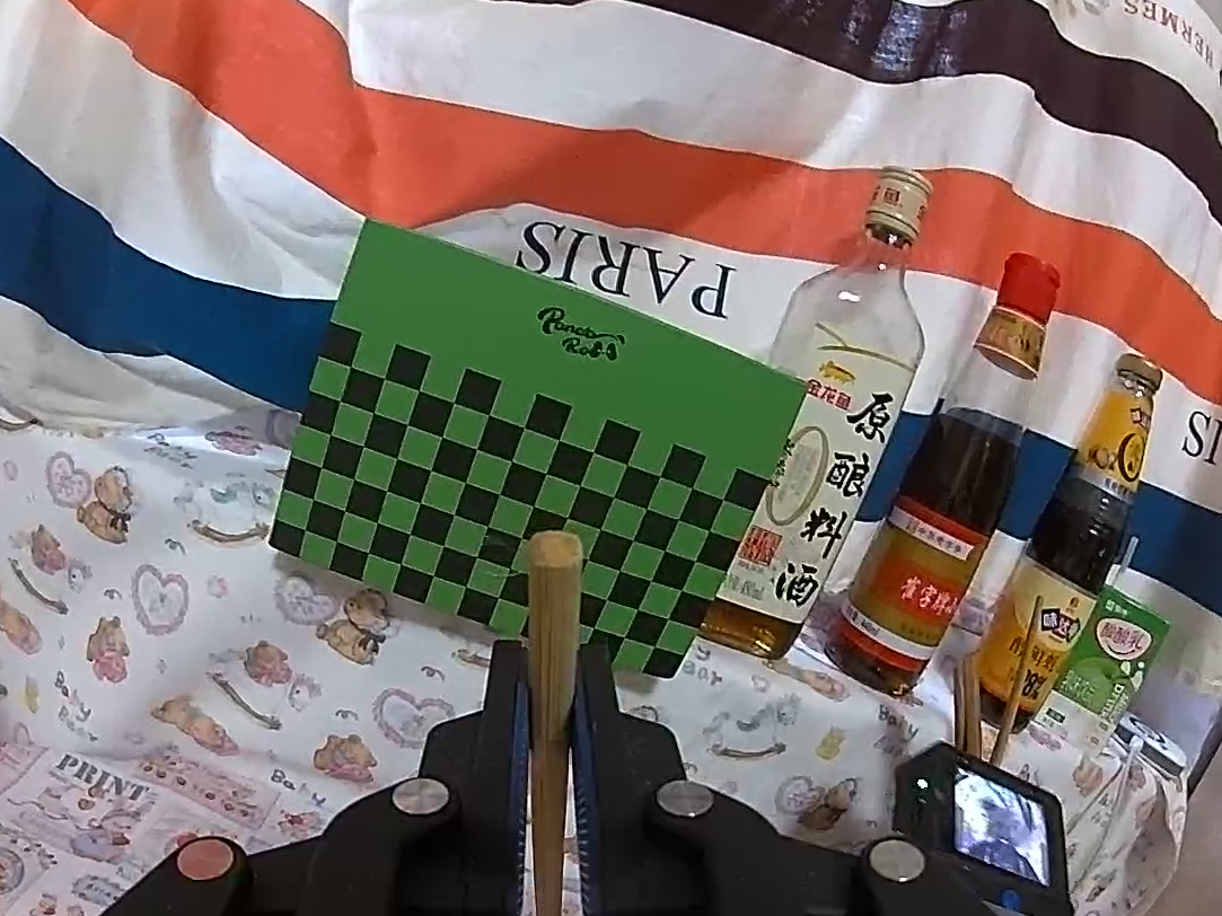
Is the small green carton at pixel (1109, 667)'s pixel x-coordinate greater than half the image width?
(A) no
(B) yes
(B)
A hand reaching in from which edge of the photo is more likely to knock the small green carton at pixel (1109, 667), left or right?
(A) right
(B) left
(A)
